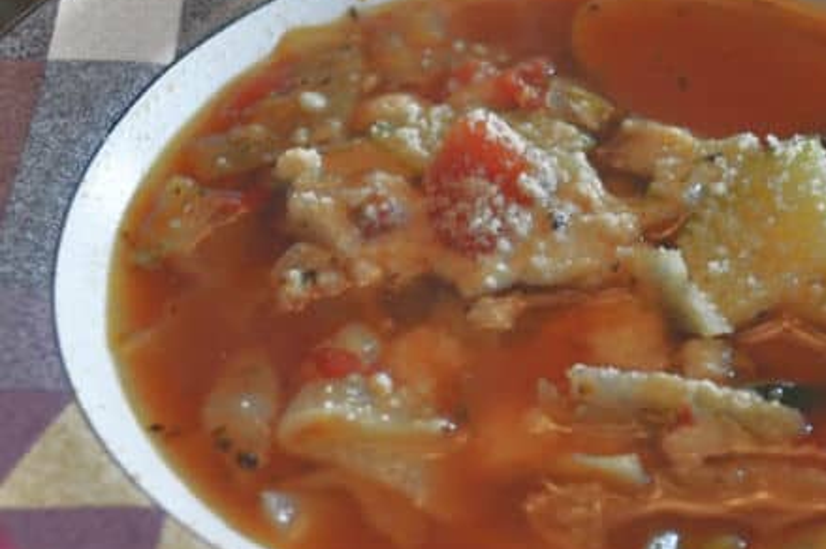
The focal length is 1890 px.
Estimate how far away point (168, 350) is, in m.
0.311
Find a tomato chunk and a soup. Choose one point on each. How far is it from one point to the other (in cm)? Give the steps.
Tomato chunk: at (476, 183), depth ≈ 32.2 cm
Soup: at (576, 298), depth ≈ 31.8 cm
Difference in the image plane ≈ 2.6 cm
Depth difference = 32.2 − 31.8 = 0.4 cm
Straight-line distance = √(difference in the image plane² + depth difference²) = √(2.6² + 0.4²) = 2.6 cm
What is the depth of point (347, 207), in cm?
33.0
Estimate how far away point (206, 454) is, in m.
0.296
